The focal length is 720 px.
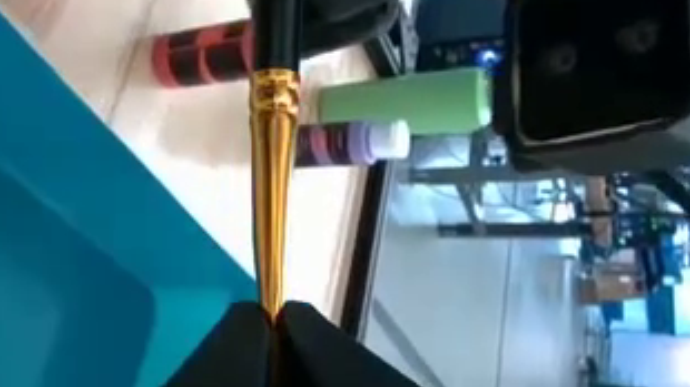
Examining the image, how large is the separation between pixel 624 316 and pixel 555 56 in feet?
17.370

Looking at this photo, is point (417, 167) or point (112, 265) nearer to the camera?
point (112, 265)

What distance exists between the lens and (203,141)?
467mm

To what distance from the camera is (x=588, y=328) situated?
5.182 metres

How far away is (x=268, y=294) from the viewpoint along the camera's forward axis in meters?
0.100

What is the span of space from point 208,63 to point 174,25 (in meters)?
0.054

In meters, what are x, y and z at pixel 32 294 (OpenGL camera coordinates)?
(-0.148, -0.048, -0.323)

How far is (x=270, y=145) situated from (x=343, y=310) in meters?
0.580

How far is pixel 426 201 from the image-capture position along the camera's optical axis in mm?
3845

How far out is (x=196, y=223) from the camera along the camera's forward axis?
0.338 metres

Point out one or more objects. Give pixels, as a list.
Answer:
- brush (261,67)

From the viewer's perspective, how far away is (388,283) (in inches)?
130.07

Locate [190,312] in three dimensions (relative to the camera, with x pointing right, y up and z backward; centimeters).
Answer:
(-8.9, -6.8, -40.5)

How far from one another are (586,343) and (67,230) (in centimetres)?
517.6

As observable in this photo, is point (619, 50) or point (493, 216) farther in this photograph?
point (493, 216)

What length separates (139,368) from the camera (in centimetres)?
39.5

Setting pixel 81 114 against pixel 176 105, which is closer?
pixel 81 114

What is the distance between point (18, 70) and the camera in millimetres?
256
